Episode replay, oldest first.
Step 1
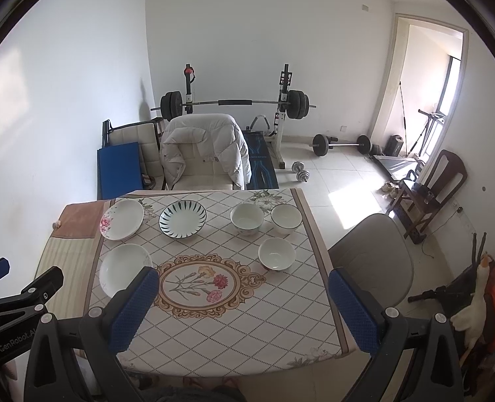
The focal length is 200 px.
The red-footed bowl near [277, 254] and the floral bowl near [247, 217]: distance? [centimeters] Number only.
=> 18.2
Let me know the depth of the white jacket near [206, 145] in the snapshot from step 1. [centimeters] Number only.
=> 123.7
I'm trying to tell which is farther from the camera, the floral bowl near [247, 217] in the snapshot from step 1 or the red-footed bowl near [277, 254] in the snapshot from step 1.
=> floral bowl
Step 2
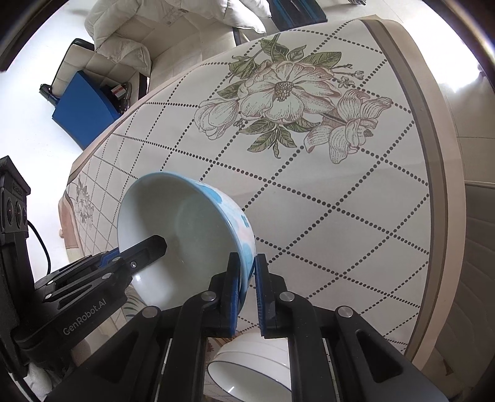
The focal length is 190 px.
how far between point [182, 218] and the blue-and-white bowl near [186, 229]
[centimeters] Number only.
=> 1.0
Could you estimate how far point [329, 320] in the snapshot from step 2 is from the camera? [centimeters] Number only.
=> 6.5
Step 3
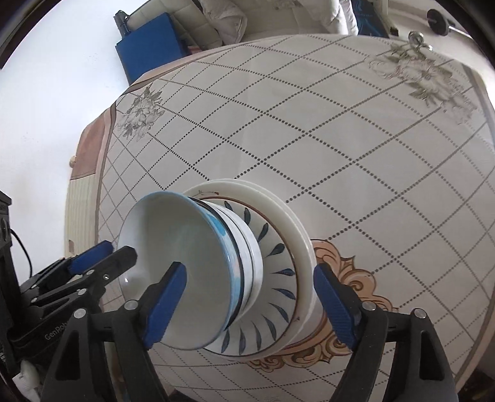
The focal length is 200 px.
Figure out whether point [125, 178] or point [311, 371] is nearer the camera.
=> point [311, 371]
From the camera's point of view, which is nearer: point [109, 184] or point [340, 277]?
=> point [340, 277]
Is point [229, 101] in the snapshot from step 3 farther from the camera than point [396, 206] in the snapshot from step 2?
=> Yes
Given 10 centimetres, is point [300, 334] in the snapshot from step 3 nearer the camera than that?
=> No
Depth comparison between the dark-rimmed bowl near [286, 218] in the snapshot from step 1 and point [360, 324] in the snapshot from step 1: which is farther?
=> dark-rimmed bowl near [286, 218] in the snapshot from step 1
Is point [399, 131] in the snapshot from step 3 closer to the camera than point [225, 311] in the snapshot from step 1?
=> Yes
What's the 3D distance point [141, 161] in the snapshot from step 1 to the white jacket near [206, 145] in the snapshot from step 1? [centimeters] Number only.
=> 48.7
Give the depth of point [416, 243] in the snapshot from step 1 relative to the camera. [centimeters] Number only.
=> 150.2
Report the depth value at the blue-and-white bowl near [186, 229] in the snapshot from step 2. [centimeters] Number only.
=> 16.2
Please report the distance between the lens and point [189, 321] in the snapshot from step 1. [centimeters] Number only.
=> 48.2
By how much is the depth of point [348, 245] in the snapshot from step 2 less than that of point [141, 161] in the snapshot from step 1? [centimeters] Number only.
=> 111.5
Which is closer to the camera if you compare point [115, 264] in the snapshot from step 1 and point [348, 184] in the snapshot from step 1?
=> point [115, 264] in the snapshot from step 1
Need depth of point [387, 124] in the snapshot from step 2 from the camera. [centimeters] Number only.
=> 11.9
